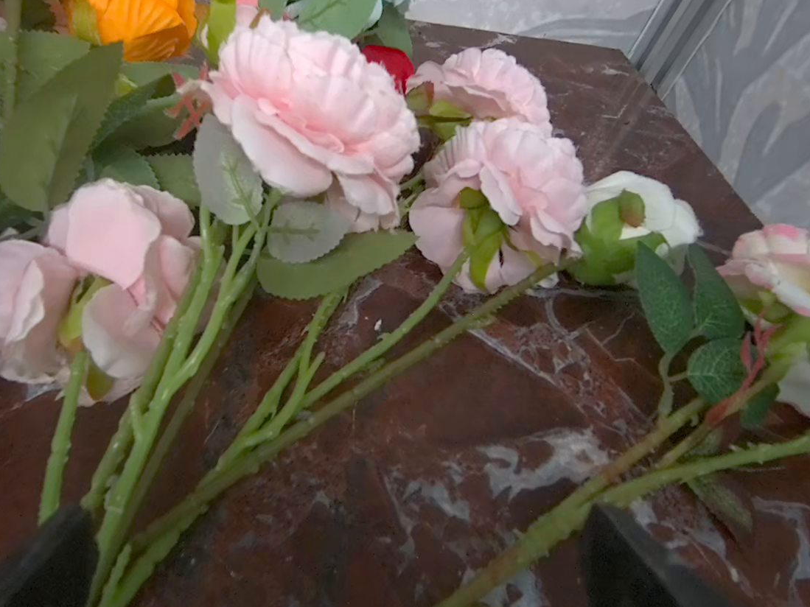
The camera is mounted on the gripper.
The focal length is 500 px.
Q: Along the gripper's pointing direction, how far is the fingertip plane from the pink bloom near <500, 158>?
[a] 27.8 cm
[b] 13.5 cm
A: [b]
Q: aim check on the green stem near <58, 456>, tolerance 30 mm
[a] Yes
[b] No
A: [b]
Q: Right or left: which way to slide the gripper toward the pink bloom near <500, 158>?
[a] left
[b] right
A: [b]
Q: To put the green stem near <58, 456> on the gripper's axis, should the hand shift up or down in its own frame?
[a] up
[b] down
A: [b]
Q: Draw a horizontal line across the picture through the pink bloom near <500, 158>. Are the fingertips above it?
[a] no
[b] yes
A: [a]
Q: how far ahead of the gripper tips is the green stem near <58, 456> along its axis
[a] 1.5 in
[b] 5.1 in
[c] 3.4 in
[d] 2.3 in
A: [a]
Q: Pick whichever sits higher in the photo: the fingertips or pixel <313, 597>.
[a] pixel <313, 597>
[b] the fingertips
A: [b]
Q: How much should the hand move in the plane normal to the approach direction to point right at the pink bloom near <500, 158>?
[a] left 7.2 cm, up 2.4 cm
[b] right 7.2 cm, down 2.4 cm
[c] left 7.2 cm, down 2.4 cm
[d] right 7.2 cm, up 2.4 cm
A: [d]
